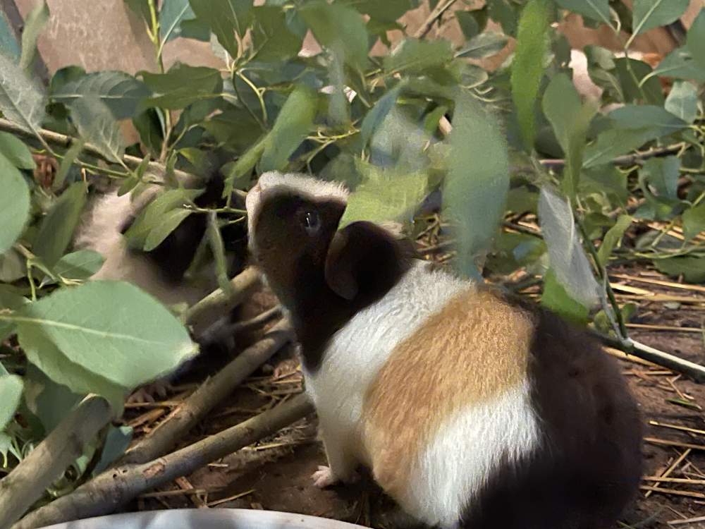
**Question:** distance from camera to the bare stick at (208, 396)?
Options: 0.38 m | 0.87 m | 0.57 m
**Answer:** 0.57 m

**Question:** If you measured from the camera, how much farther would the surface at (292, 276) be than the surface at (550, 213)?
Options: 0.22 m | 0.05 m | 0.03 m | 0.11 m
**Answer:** 0.11 m

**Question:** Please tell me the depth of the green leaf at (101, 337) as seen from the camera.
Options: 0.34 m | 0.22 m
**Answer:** 0.34 m

